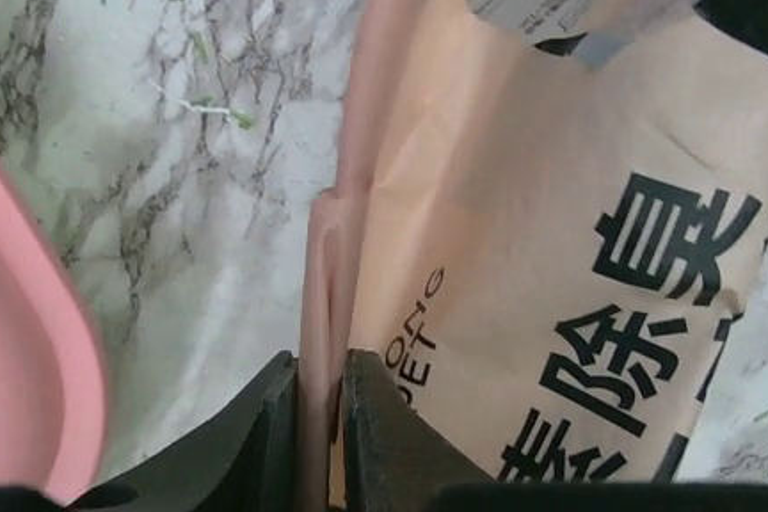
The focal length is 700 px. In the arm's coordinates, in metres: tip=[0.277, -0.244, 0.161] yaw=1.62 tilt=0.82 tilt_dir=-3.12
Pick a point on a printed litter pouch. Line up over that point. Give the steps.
Printed litter pouch: pixel (585, 360)
Going straight down, the gripper lands at: (326, 306)
Error right in the picture ≈ 0.047 m
Error up in the picture ≈ 0.006 m, after correcting for the viewing angle (in raw pixels, the point is below the landing spot)
Picture right, in the arm's axes = (cos(yaw), sin(yaw)) = (cos(1.62), sin(1.62)) = (-0.049, 0.999)
Picture up, in the arm's axes = (-sin(yaw), cos(yaw)) = (-0.999, -0.049)
Move = error right × picture right + error up × picture up = 0.047 × (-0.049, 0.999) + 0.006 × (-0.999, -0.049) = (-0.008, 0.047) m
Target = tip + move = (0.277, -0.244) + (-0.008, 0.047) = (0.269, -0.197) m
Distance to move = √((-0.008)² + 0.047²) = 0.048 m
Lined up to begin with (within 0.02 m)? 0.048 ≥ 0.02, so no
